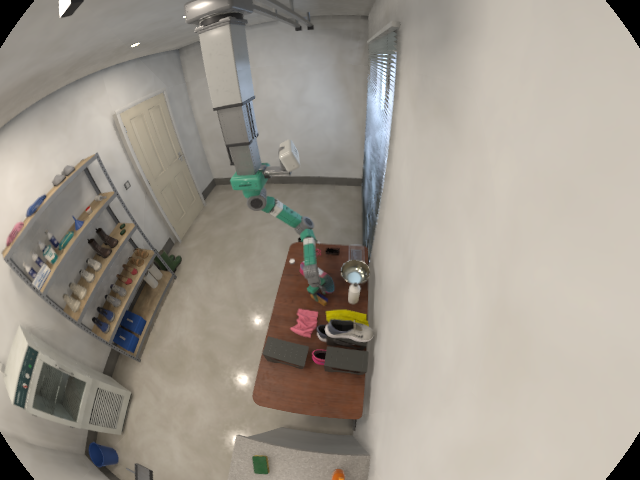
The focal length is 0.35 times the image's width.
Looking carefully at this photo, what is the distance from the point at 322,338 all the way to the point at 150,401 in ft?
6.652

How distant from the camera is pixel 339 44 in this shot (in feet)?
6.592

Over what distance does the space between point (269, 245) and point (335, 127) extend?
1.861 m

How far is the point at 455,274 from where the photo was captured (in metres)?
0.356

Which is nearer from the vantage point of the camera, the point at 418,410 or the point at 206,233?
the point at 418,410

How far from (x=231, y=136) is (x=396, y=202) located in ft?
2.650

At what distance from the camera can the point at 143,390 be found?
1.439 m

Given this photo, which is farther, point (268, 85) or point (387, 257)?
point (268, 85)

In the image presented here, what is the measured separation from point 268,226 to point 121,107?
2509 millimetres

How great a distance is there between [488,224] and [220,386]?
2222mm

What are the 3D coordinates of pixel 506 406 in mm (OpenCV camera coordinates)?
(214, 191, 142)

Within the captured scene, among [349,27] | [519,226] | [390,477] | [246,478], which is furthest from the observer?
[349,27]

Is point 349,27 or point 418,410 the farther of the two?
point 349,27

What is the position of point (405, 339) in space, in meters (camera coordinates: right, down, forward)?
(0.262, 0.305, 0.608)

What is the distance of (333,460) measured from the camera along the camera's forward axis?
64.2 centimetres

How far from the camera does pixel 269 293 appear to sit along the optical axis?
2290mm

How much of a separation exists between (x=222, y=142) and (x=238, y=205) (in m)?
1.108

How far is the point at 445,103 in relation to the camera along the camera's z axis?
14.60 inches

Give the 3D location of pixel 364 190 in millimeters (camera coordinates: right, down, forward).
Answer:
(511, -569, 2506)

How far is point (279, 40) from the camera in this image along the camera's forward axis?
2013 millimetres

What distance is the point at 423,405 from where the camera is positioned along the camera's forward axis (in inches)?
14.41

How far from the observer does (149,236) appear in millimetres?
2343

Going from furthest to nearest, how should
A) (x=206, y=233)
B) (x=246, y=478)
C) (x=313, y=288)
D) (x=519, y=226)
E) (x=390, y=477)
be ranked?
(x=206, y=233) > (x=313, y=288) > (x=246, y=478) > (x=390, y=477) > (x=519, y=226)
